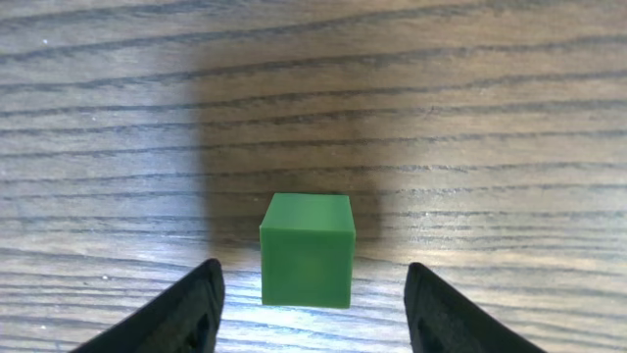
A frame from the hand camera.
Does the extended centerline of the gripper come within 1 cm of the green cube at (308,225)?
nope
